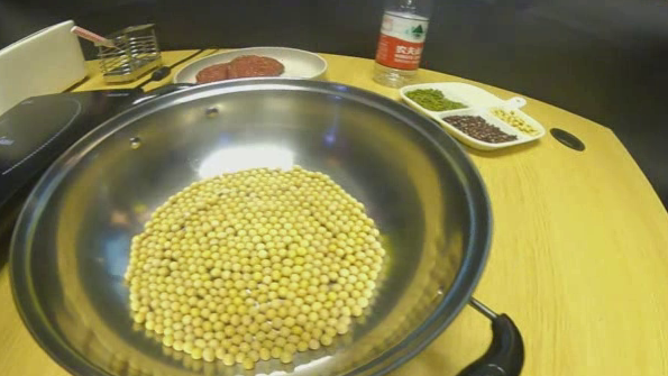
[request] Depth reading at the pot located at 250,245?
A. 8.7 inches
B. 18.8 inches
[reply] A
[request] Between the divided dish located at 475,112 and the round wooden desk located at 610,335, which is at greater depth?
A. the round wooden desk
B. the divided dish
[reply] B
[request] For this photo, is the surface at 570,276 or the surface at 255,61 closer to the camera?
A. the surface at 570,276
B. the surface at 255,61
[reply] A
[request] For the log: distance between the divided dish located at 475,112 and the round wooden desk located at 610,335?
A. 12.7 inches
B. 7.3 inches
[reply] A
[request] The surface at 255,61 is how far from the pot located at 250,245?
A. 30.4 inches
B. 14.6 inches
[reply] B
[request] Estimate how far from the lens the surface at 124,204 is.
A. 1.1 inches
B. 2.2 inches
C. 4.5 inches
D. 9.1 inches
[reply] D
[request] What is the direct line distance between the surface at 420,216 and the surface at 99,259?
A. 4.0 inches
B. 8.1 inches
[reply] B
